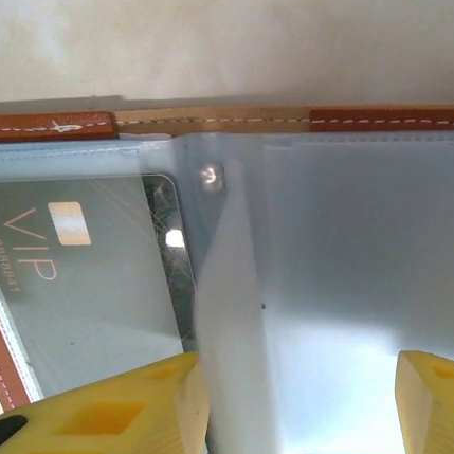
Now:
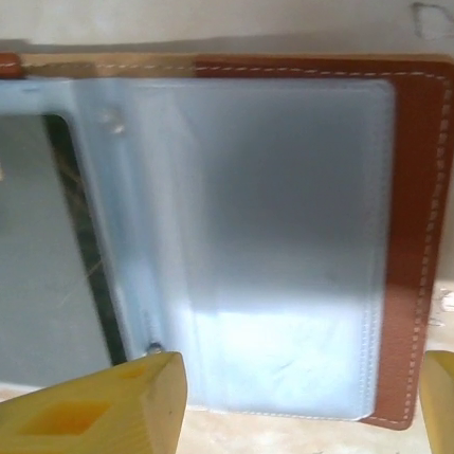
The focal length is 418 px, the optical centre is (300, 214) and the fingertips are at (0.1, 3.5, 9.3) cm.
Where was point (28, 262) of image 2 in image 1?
[111, 326]
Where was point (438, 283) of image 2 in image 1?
out of view
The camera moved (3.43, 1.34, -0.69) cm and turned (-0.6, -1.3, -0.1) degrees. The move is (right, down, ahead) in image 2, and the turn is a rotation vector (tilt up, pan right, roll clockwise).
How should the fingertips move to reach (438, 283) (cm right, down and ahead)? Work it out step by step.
In image 1: out of view, so can't triangulate
Depth by eye ~ 11.4 cm
Right of the camera = (x - centre x) * depth / focal length = (438 - 300) * 11.4 / 418 = 3.8 cm
Down from the camera = (y - centre y) * depth / focal length = (283 - 214) * 11.4 / 418 = 1.9 cm
Offset = (right, down, depth) - fingertips = (3.8, 1.9, 11.4) - (0.1, 3.5, 9.3) = (3.7, -1.6, 2.1) cm
Between the fingers? no
